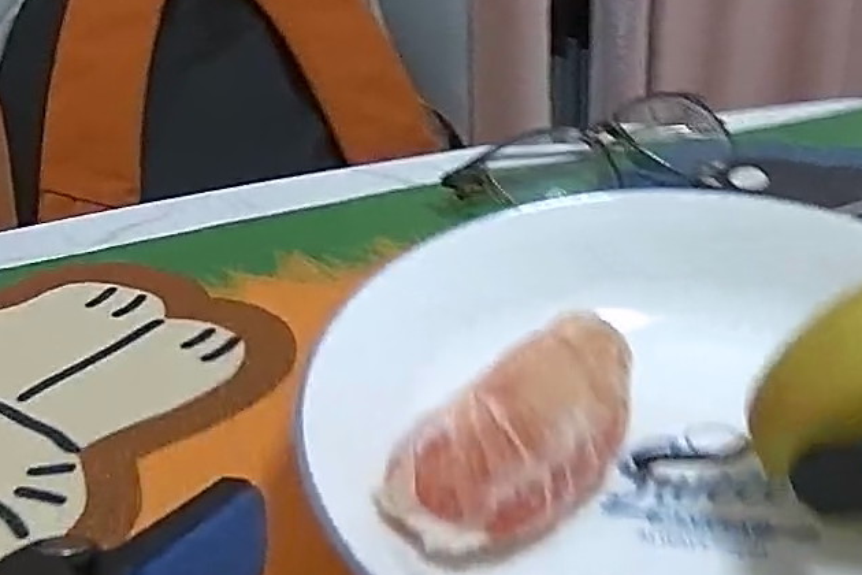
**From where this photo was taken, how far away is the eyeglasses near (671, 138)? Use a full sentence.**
Looking through the camera, the eyeglasses near (671, 138) is about 17.8 inches away.

